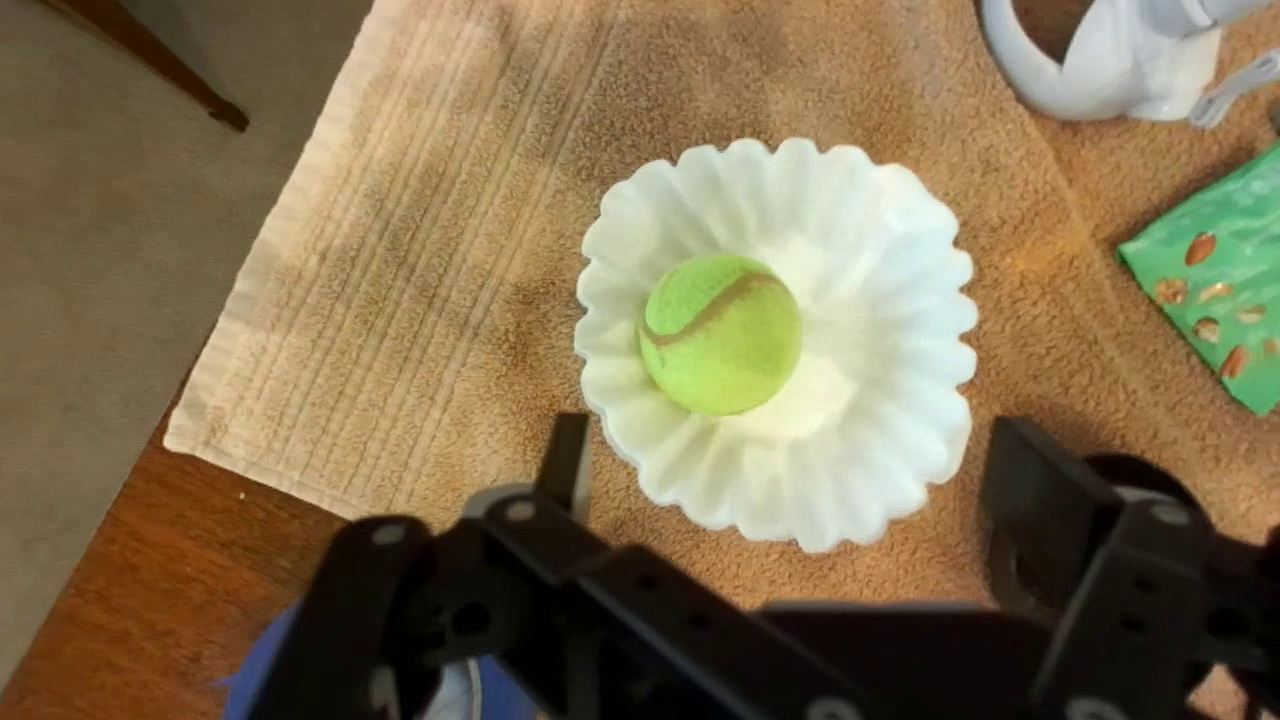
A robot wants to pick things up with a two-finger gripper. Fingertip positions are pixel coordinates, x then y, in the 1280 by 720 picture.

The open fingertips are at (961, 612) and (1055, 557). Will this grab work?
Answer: Yes

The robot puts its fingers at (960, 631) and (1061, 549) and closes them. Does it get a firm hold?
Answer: Yes

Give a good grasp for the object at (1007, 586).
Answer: [[977, 606], [1034, 560]]

